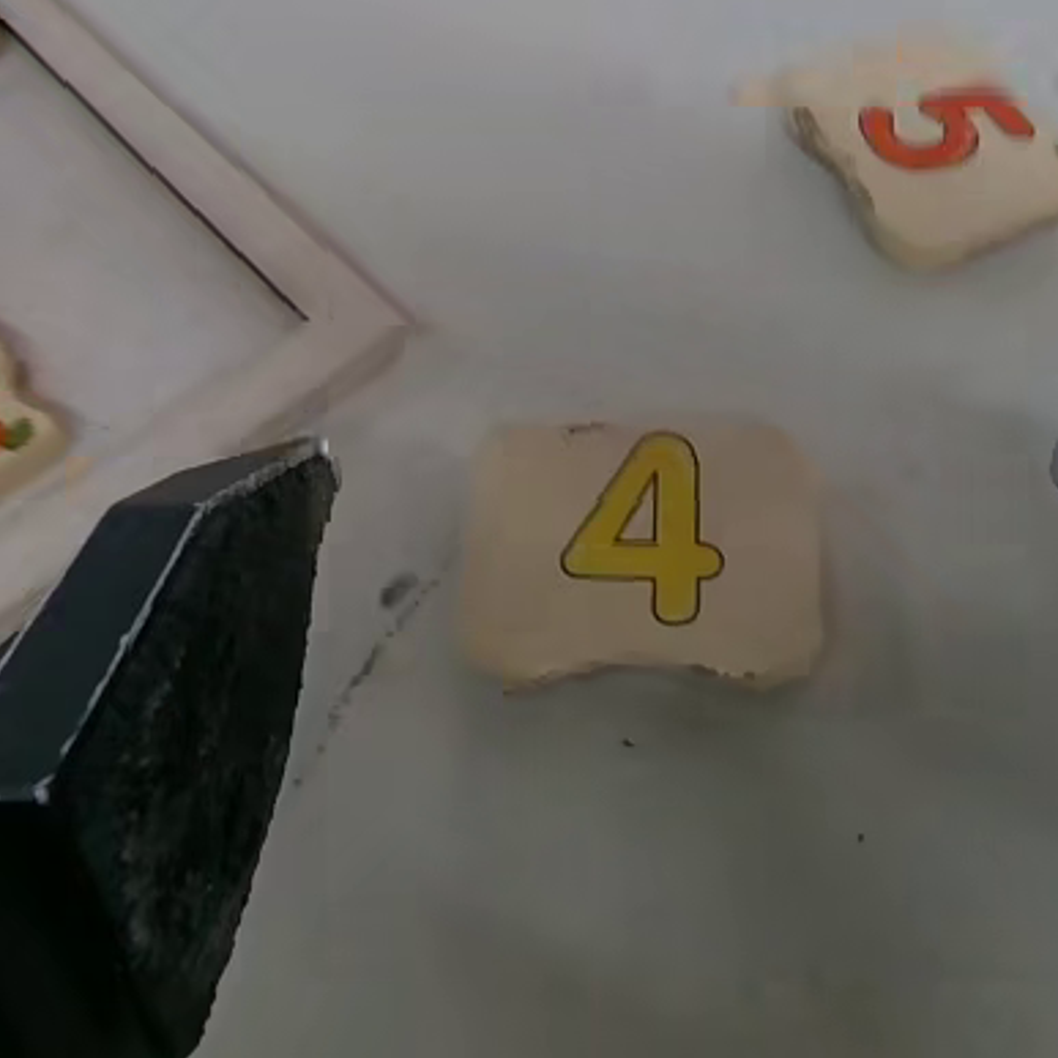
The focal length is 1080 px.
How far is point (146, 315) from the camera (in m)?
0.129
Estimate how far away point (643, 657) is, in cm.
10.2
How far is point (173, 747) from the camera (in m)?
0.066
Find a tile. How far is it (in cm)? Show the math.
Position in the image: (649, 548)
Endpoints: (466, 553), (818, 553)
Apparent size = 818 - 466 = 352 px
Actual size ≈ 3.6 cm
Distance from the camera = focal length * actual size / apparent size = 1080 * 3.6 / 352 = 11.0 cm
